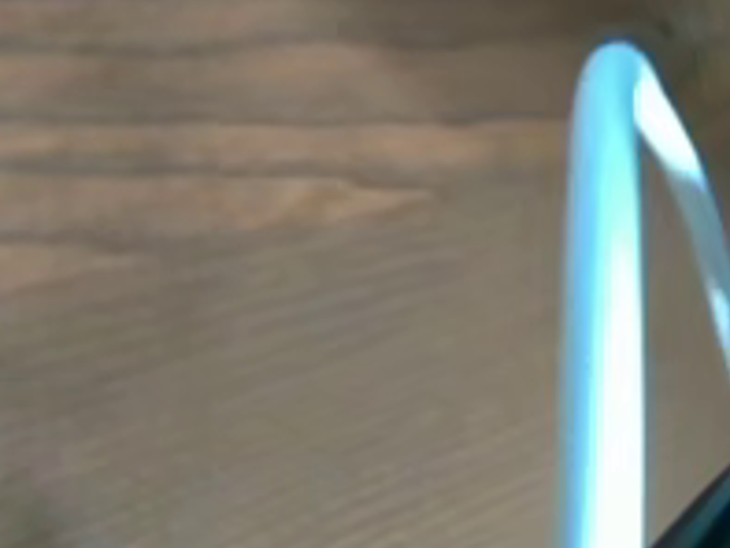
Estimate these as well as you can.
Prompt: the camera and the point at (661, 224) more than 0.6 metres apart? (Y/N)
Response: N

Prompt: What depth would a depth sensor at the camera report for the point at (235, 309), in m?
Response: 0.337

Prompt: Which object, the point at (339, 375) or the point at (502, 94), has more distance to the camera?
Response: point at (502, 94)

